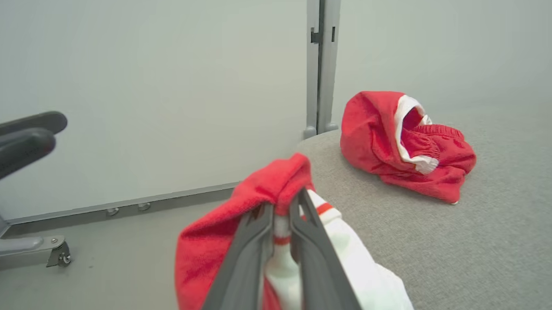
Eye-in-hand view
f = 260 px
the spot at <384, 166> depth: 12 inches
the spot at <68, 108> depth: 24 inches
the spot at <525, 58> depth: 31 inches
